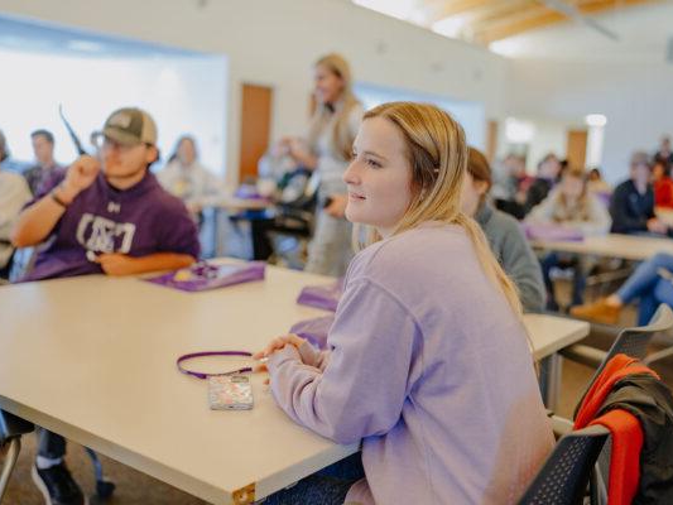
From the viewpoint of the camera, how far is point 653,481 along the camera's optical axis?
1043mm

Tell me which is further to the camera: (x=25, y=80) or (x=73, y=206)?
(x=25, y=80)

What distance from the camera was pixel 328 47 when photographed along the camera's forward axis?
33.1 feet

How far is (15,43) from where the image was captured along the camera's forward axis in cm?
860

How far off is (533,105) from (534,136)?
2.08 m

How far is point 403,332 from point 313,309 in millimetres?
994

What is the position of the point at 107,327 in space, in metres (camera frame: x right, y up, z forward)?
(-0.57, -0.19, 1.80)

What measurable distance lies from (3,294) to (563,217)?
4.27 m

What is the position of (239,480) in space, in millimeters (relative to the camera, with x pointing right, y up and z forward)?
(-139, -326, 1031)

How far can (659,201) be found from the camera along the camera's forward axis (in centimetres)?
690

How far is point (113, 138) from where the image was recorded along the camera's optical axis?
249cm

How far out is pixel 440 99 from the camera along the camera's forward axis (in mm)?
13065

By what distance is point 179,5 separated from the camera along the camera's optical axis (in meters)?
8.06

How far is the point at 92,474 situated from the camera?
2461mm

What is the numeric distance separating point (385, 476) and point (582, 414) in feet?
1.26

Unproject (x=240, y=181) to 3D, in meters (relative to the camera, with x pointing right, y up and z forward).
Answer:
(-1.24, 0.92, 9.31)

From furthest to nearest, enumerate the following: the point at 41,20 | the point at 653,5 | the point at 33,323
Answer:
the point at 653,5
the point at 41,20
the point at 33,323

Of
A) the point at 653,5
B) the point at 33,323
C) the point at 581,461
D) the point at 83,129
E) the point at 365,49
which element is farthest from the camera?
the point at 653,5

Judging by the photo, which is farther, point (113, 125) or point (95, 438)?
point (113, 125)

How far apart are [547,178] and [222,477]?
24.4ft

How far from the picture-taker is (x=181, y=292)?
2.25 m

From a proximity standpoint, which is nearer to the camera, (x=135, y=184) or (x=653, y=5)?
(x=135, y=184)

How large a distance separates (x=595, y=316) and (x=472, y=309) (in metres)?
3.56
